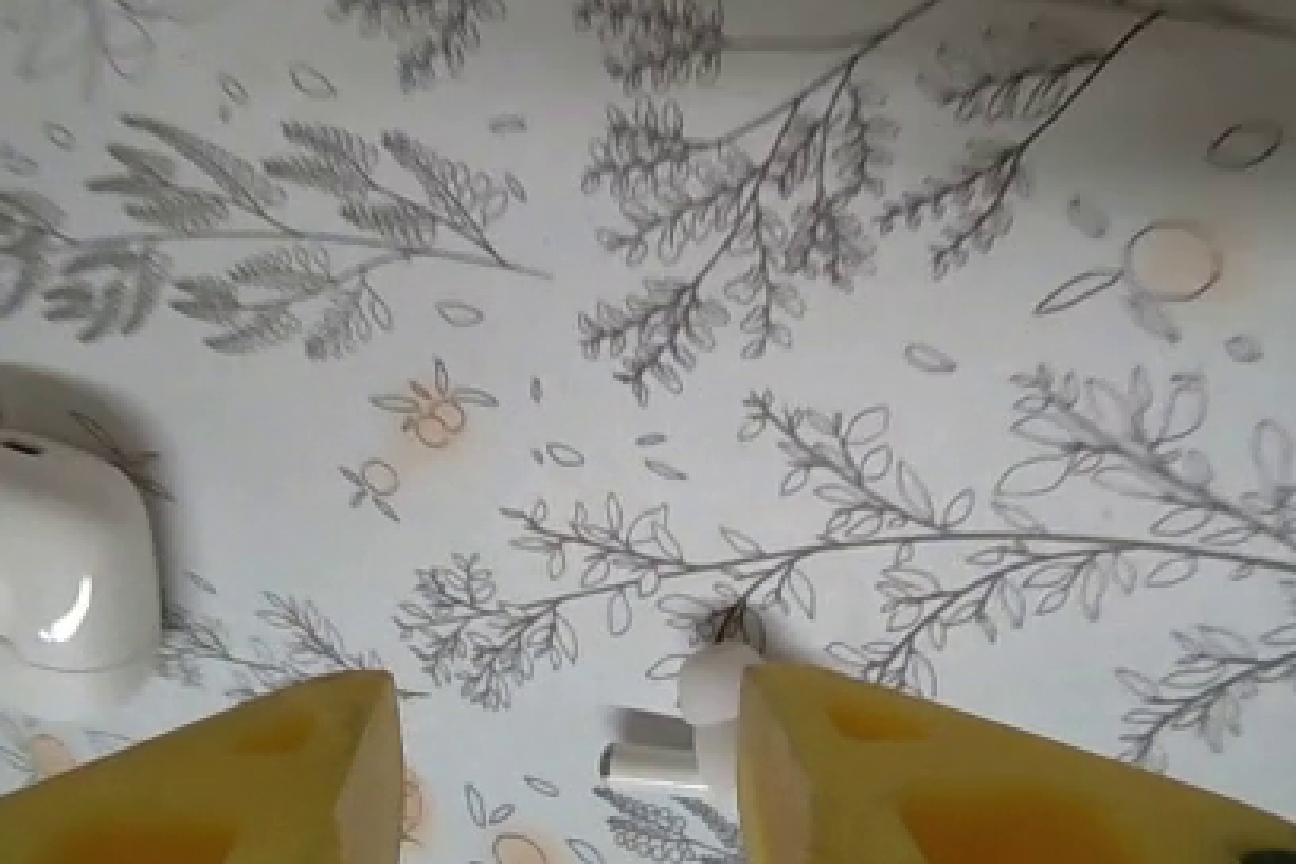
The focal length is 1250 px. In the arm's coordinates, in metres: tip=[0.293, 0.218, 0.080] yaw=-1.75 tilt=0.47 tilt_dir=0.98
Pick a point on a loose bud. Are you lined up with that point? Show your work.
Loose bud: pixel (697, 697)
Spot straight below the gripper: (796, 412)
Gap right in the picture ≈ -0.010 m
Gap up in the picture ≈ -0.039 m
Picture right, in the arm's axes = (cos(yaw), sin(yaw)) = (cos(-1.75), sin(-1.75)) = (-0.178, -0.984)
Picture up, in the arm's axes = (-sin(yaw), cos(yaw)) = (0.984, -0.178)
Move = gap right × picture right + gap up × picture up = -0.010 × (-0.178, -0.984) + (-0.039) × (0.984, -0.178) = (-0.037, 0.017) m
Target = tip + move = (0.293, 0.218) + (-0.037, 0.017) = (0.256, 0.235) m
Distance to move = √((-0.037)² + 0.017²) = 0.041 m
Lined up (within 0.02 m)? 0.041 ≥ 0.02, so no
